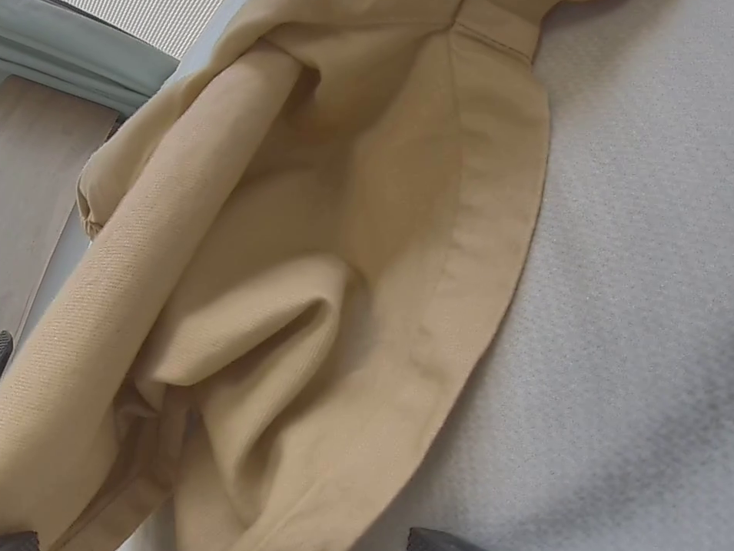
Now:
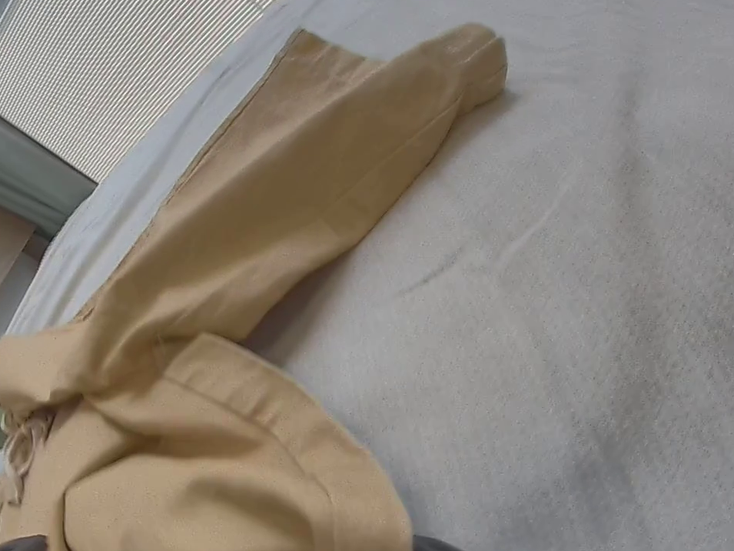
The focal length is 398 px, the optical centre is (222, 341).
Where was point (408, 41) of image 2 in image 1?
out of view
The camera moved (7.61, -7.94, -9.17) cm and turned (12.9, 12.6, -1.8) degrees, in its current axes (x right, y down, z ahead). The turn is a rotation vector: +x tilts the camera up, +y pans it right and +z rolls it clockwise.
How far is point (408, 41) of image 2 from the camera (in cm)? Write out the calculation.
Match in image 1: out of view, so can't triangulate
Depth by eye ≈ 19.9 cm
